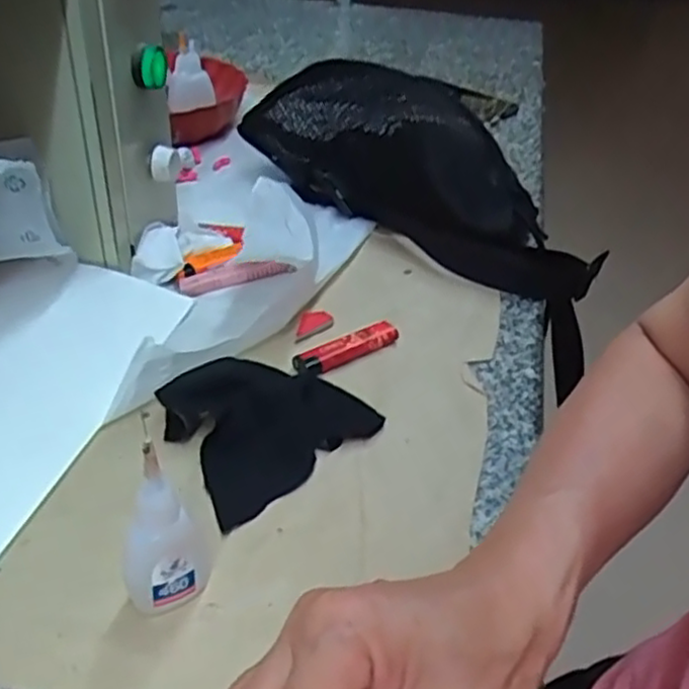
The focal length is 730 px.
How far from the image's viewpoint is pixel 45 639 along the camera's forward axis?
12.22 inches

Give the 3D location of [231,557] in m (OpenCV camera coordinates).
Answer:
(-0.054, 0.102, 0.346)

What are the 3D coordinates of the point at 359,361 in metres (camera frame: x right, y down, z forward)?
(0.010, 0.011, 0.477)

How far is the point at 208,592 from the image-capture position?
0.331 metres

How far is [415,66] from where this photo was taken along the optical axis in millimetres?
1092

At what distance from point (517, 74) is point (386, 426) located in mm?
829

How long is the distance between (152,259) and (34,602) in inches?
10.97

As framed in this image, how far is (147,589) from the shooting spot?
1.025 feet

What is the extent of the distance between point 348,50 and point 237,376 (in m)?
0.991

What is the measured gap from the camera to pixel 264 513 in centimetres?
37.0

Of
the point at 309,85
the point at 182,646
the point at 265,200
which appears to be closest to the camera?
the point at 182,646

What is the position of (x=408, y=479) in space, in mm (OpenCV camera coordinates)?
(35, 74, 398)

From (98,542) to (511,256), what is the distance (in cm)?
38.0

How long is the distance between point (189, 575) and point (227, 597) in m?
0.023

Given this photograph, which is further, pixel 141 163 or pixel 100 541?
pixel 141 163

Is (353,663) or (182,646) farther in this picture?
(182,646)

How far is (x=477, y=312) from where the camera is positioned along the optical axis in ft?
1.780

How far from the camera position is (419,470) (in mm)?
404

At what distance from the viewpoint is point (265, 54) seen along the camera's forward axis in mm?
1089

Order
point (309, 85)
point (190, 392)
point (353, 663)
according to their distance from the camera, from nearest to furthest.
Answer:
point (353, 663)
point (190, 392)
point (309, 85)

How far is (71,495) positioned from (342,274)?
270mm

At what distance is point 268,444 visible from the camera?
1.314 ft
